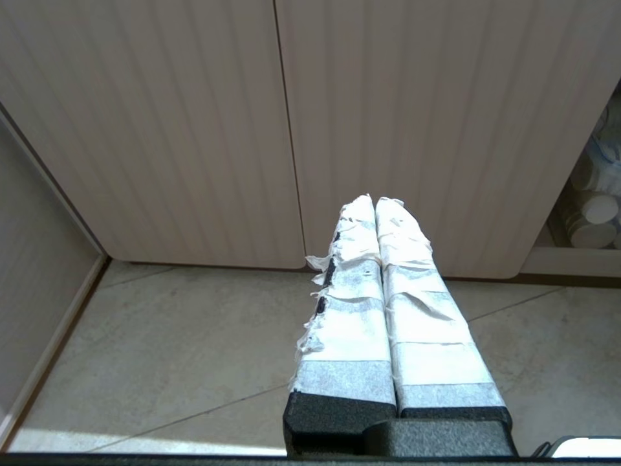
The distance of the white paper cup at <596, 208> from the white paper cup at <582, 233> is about 7.3 cm.
